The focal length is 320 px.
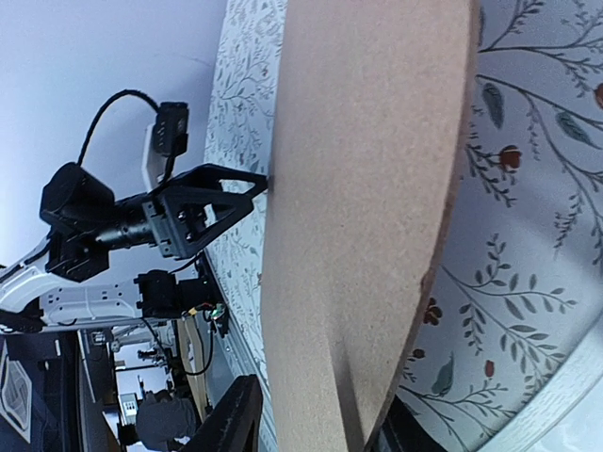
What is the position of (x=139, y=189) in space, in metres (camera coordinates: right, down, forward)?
(-0.362, -0.077, 0.648)

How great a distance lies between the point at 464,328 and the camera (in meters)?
0.147

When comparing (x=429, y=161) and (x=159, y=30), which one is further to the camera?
(x=159, y=30)

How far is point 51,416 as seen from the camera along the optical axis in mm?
2813

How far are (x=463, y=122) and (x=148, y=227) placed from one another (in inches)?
12.47

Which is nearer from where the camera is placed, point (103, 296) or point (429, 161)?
point (429, 161)

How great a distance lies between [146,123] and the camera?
589 mm

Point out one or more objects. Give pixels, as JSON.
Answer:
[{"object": "board", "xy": [359, 188]}]

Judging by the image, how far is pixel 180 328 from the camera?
3.792 ft

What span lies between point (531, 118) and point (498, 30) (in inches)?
1.84

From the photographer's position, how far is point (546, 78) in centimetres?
9.9

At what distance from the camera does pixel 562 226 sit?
0.101 meters

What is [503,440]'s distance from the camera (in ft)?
0.379

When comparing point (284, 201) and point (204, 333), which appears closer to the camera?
point (284, 201)

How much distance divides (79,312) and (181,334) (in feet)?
2.550

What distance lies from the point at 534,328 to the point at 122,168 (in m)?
0.717

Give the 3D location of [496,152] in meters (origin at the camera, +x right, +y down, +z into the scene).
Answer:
(0.089, -0.033, 0.127)

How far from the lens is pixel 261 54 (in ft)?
1.151
